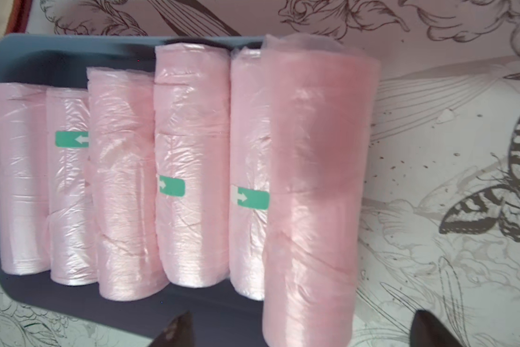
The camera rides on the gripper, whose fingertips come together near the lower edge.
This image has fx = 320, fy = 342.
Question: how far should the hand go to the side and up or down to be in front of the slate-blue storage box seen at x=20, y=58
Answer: left by 21.4 centimeters; up by 4.2 centimeters

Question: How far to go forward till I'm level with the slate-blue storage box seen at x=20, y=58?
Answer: 17.7 centimeters

